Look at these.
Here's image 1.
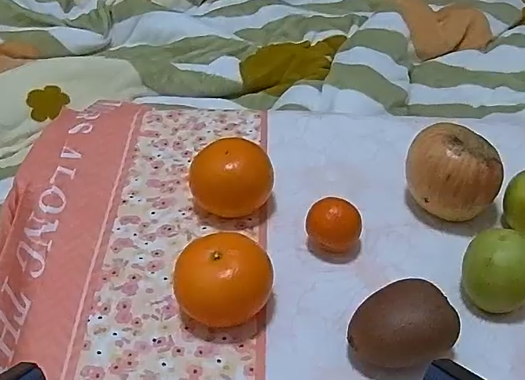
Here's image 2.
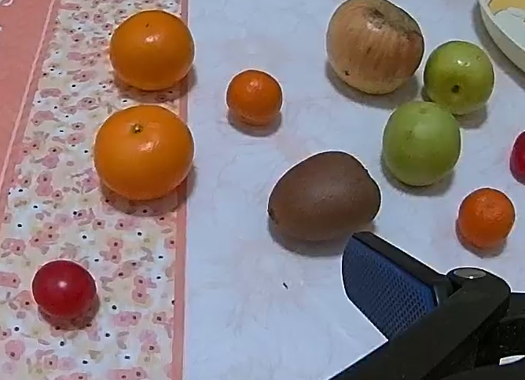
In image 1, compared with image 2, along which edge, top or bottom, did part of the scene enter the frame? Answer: top
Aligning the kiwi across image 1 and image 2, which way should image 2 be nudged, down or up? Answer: down
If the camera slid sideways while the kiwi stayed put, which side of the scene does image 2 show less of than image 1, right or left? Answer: left
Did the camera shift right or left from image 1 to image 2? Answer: right
